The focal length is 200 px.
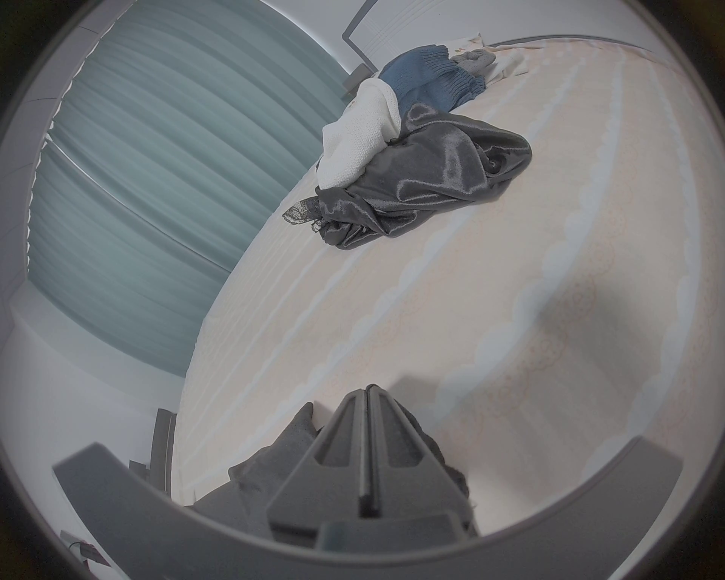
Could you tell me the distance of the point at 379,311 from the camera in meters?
0.15

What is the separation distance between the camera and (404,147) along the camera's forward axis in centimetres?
15.4

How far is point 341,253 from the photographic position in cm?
22.7

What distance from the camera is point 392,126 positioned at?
18.9 centimetres

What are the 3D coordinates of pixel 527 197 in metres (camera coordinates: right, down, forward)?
(0.115, -0.064, 0.102)

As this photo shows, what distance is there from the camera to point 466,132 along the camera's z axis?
12.1 cm

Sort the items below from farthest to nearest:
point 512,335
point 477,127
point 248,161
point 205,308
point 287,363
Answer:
point 205,308
point 248,161
point 287,363
point 477,127
point 512,335

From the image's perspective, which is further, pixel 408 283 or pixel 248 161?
pixel 248 161

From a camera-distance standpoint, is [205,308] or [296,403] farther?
[205,308]

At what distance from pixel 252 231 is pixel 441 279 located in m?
1.52

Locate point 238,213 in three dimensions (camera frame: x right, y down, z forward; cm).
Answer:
(-87.9, -54.9, 119.9)

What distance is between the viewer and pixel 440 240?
138 millimetres

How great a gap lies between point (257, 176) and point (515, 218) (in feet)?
4.91

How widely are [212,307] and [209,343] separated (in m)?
0.63

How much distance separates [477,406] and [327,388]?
10.9 centimetres

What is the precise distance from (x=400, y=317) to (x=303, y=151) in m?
1.48

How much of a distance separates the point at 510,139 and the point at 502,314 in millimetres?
147

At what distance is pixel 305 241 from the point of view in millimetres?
337

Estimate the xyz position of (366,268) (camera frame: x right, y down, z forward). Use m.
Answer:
(0.004, -0.020, 0.182)

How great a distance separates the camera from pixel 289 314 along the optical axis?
24.4cm

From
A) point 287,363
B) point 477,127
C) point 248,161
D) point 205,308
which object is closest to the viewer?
point 477,127

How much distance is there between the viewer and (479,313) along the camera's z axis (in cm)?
9.7
